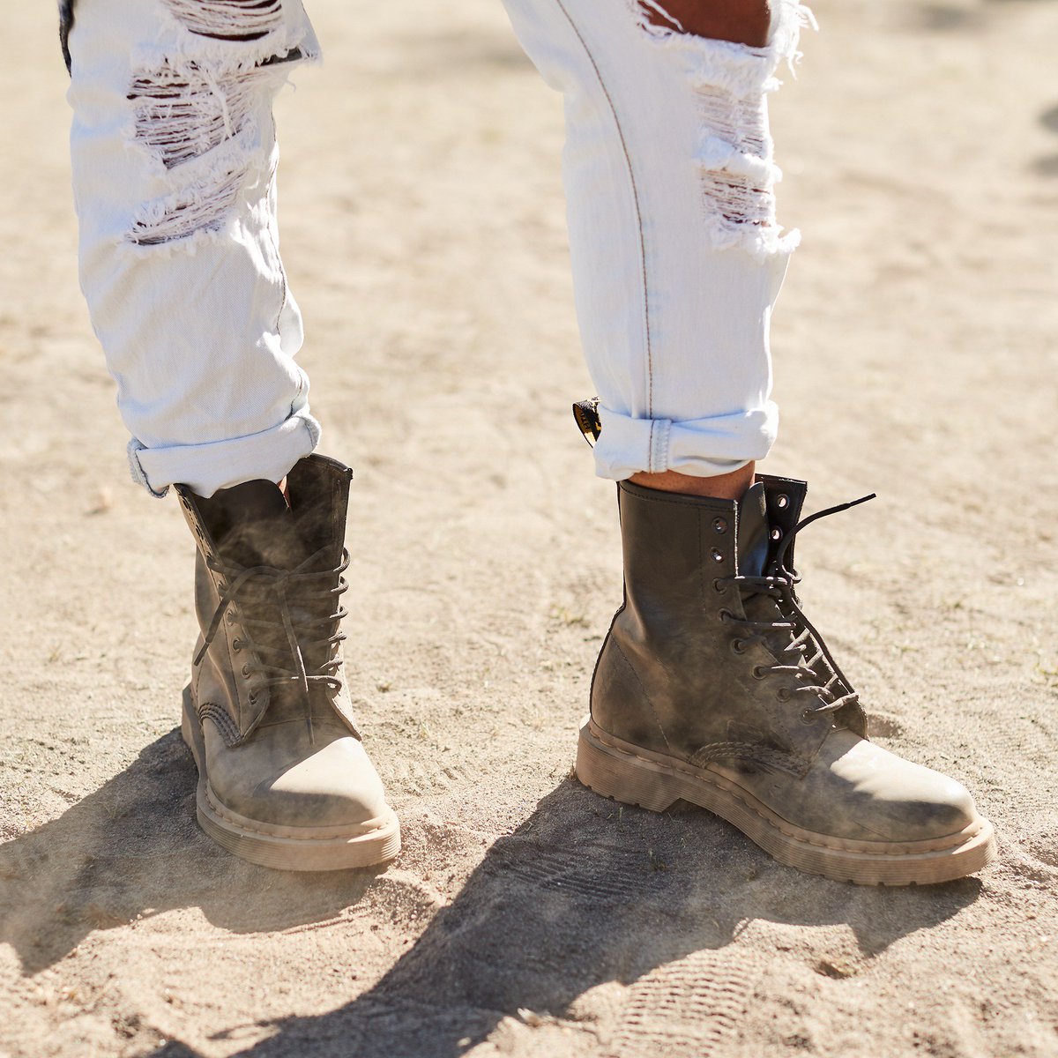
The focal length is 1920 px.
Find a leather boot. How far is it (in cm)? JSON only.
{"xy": [755, 702], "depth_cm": 126.2}
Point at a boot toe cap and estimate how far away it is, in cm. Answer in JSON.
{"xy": [301, 781], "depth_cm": 124.8}
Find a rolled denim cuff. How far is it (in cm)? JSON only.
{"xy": [226, 459], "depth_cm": 123.6}
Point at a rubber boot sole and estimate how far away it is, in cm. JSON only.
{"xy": [767, 825], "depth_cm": 125.6}
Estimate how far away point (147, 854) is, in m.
1.269
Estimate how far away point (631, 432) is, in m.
1.192
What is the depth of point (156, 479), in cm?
124.4
